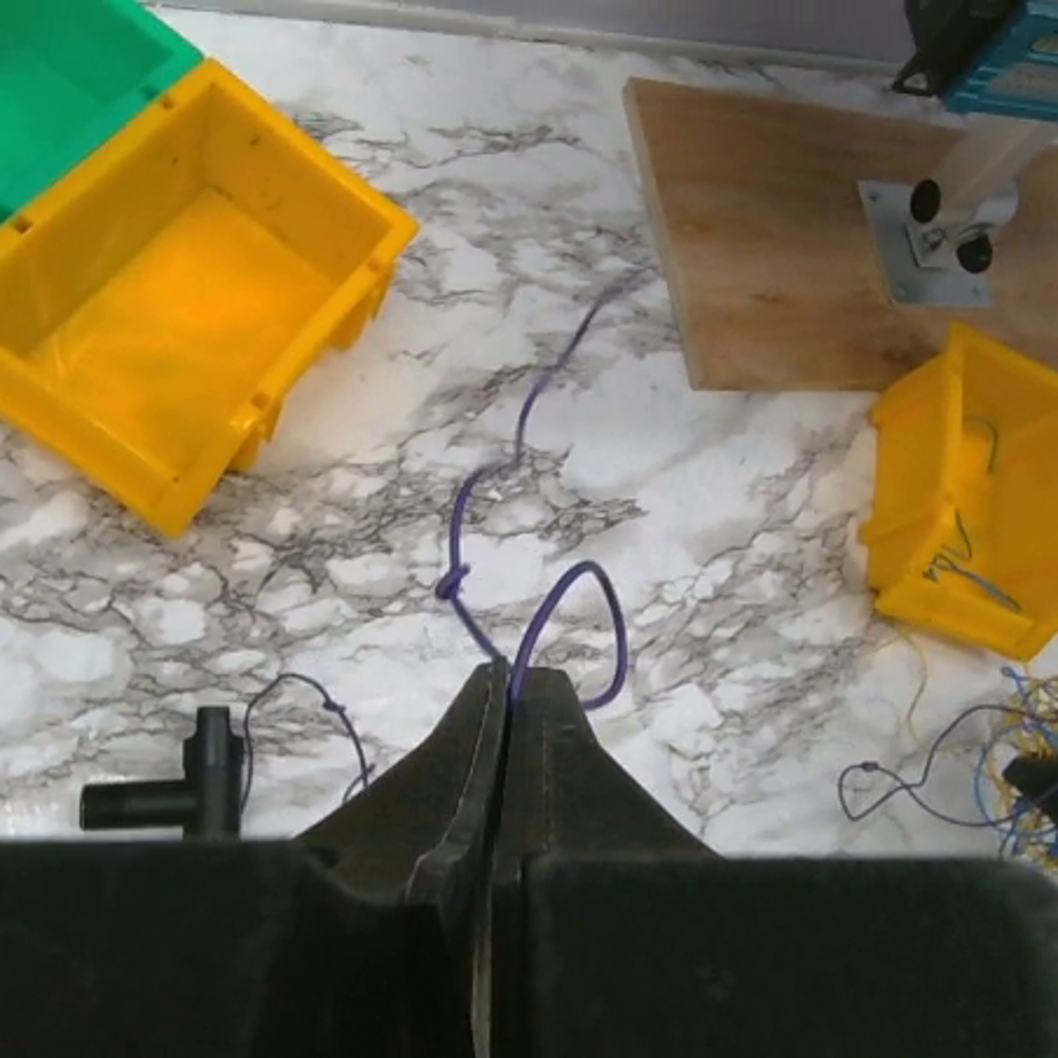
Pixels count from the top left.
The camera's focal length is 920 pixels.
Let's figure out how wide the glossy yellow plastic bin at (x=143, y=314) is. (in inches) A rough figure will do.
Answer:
Maybe 5 inches.
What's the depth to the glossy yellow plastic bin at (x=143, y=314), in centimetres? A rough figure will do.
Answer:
Close to 45 centimetres.
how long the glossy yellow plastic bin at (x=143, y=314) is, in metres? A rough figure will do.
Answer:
Maybe 0.18 metres.
